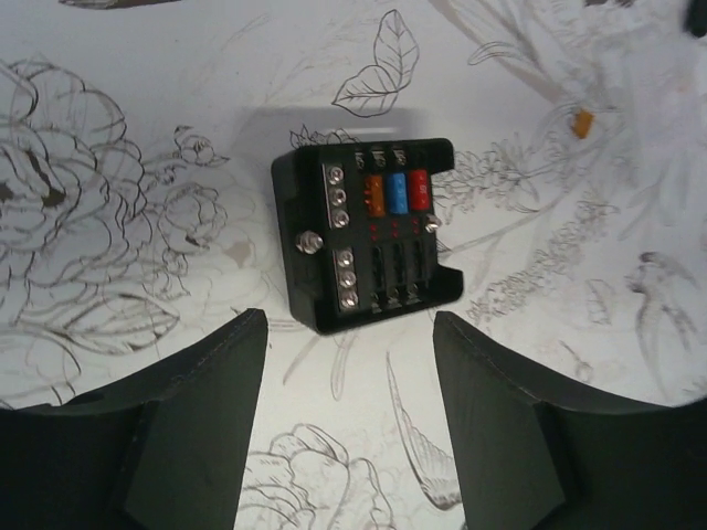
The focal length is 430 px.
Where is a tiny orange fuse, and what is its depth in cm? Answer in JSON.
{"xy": [582, 120], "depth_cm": 31.4}
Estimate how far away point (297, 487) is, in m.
0.234
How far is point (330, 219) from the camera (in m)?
0.201
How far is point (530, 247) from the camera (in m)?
0.301
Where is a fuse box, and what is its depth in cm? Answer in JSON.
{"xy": [359, 223], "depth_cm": 20.9}
